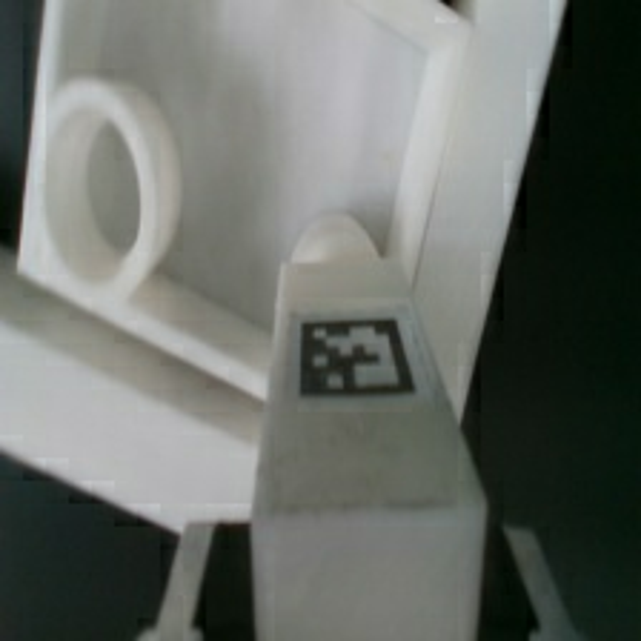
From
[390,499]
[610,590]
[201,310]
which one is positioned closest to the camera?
[390,499]

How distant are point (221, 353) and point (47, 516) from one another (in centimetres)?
8.4

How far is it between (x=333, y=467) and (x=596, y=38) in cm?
13.4

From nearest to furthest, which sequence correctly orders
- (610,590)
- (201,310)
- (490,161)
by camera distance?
(490,161)
(201,310)
(610,590)

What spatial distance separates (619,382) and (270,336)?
0.414 ft

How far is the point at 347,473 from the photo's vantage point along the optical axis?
66mm

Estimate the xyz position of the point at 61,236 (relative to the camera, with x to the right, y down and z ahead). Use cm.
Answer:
(-7.3, -1.2, 12.6)

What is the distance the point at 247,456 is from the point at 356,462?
71mm

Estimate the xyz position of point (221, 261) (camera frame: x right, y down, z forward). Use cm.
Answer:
(-3.5, -1.0, 15.2)

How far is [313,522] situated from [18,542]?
0.501 ft

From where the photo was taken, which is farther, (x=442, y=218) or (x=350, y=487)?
(x=442, y=218)

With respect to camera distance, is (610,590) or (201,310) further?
(610,590)

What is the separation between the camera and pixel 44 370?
12.7 cm

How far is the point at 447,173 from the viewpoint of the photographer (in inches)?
4.89

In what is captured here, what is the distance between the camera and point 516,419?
165 mm

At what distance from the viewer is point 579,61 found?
0.147 meters

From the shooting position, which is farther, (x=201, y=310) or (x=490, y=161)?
(x=201, y=310)

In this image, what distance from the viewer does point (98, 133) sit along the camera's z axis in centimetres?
14.2

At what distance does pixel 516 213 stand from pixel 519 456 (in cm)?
5.1

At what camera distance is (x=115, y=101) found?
11.7cm

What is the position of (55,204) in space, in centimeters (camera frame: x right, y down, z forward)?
(-7.4, -1.7, 12.5)

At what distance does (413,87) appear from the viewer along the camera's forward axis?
0.481 ft

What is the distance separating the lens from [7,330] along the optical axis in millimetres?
124
